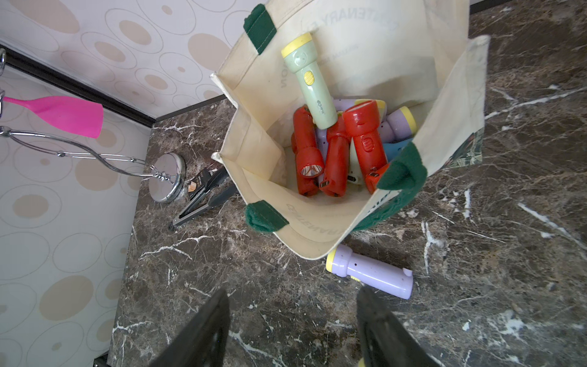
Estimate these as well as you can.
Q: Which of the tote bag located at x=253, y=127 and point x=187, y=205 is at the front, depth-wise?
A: The tote bag located at x=253, y=127 sits closer.
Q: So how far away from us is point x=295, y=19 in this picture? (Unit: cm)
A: Roughly 26.8 cm from the viewpoint.
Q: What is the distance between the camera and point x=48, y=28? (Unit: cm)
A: 45.1 cm.
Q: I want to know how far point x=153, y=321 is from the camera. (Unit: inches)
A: Close to 21.1 in.
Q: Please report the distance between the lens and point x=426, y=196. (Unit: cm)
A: That's 32.2 cm.
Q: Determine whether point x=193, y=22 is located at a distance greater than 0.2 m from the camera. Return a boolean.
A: True
